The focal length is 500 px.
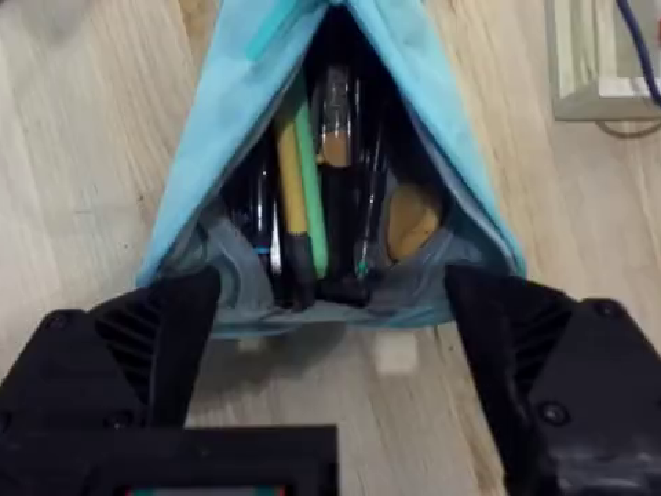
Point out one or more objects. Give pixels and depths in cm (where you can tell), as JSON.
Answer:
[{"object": "bag", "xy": [434, 126]}, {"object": "wooden tray", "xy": [654, 69], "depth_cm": 24.9}]

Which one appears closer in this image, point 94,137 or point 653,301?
point 94,137

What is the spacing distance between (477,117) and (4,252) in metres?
0.257

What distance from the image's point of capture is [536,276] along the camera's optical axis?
282mm

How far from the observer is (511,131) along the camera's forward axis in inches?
11.11

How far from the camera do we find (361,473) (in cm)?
26.8

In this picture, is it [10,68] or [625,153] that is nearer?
[10,68]

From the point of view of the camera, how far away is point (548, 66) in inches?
11.26

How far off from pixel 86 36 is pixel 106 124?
0.047 meters

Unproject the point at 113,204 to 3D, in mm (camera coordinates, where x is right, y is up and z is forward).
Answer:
(-111, 22, 256)

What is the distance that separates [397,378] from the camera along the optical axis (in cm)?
27.1

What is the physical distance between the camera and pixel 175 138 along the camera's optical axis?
10.26 inches

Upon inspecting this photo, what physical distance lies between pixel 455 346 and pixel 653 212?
5.55 inches

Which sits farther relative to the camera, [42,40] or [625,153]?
[625,153]

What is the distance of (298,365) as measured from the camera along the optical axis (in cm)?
26.5

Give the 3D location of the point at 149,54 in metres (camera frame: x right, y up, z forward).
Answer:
(-0.094, 0.101, 0.260)

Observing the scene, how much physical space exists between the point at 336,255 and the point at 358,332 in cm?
5.7

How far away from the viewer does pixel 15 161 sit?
9.89 inches
